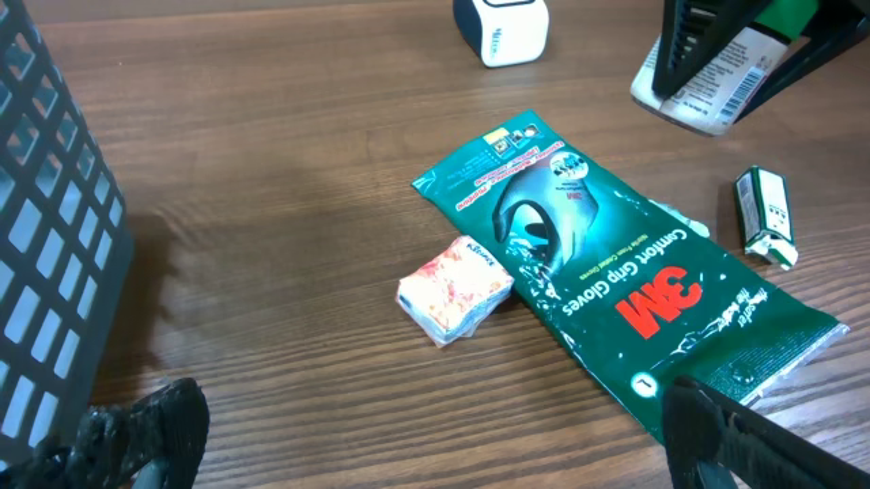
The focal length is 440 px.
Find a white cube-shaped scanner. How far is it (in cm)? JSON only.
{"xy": [503, 25], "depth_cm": 50.3}
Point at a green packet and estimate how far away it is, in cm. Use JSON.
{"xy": [657, 310], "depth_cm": 29.6}
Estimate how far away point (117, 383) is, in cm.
28.6
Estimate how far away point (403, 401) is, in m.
0.29
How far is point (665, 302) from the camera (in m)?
0.30
